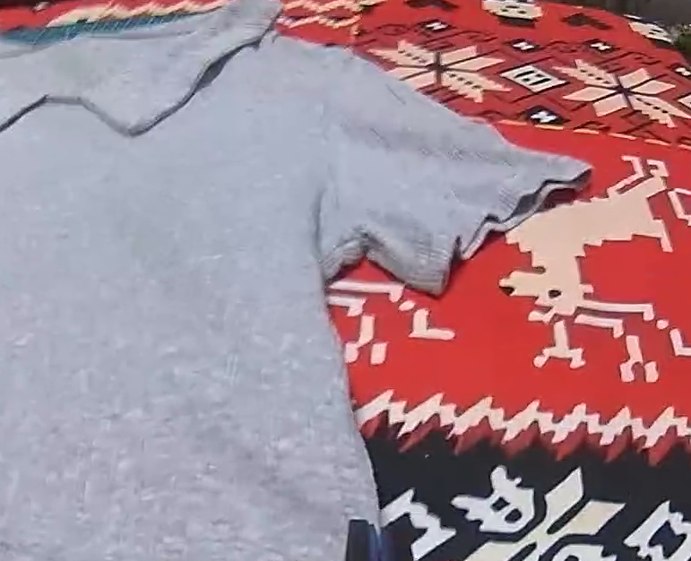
> Quick one: point (526,291) nearer the lens than point (434,177)? Return a boolean.
True
> Would you say point (351,233) lies more than 15 cm from where the camera is? Return a boolean.
True
> I'd like the distance from the camera to point (422,289). Measure in cm.
28.3
> Is point (293,458) or point (205,97) the nearer one?
point (293,458)
> What's the camera depth reading for point (41,558) (cm)?
19.5
